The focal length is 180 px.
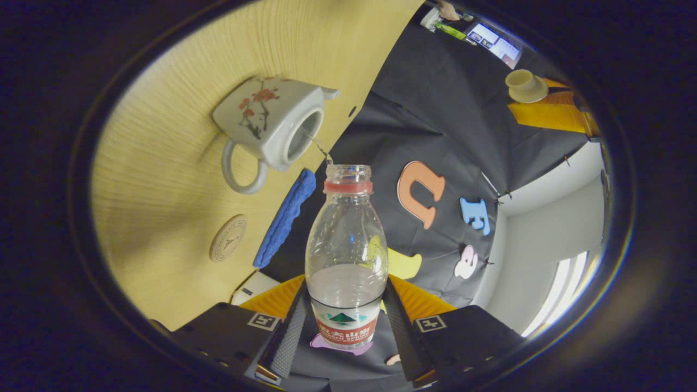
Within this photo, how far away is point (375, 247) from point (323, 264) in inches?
1.39

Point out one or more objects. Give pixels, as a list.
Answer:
- teapot lid [523, 86]
- clear water bottle [347, 245]
- white teapot [267, 122]
- round coaster [228, 245]

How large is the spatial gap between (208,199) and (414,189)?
869mm

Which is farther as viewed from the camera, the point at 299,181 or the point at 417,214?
the point at 417,214

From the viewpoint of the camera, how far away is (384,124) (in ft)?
2.90

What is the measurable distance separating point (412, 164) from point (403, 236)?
433 millimetres

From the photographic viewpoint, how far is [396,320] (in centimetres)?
8.1

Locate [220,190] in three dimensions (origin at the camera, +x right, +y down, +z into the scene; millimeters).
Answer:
(-174, -14, 185)

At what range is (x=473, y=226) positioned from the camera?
0.98 meters

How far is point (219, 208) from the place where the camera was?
19.8 cm

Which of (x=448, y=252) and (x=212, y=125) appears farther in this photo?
(x=448, y=252)

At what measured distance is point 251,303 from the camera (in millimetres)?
78

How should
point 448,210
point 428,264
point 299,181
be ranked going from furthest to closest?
point 448,210, point 428,264, point 299,181

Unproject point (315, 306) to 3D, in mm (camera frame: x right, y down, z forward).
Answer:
(-27, 94, 109)

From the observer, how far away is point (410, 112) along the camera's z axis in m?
0.91

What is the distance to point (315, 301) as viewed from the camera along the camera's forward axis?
107 millimetres

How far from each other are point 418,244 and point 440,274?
27.8cm

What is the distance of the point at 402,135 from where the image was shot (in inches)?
35.15
